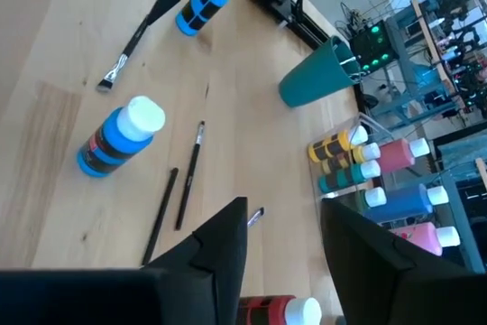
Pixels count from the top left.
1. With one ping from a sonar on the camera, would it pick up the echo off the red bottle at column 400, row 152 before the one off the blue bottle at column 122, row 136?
no
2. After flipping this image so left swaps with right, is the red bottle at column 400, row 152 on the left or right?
left
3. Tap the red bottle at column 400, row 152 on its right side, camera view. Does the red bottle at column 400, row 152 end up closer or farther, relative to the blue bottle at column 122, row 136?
closer
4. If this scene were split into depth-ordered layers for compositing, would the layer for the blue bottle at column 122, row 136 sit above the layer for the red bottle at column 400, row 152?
yes
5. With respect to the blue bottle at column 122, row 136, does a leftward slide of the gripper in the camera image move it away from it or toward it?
toward it
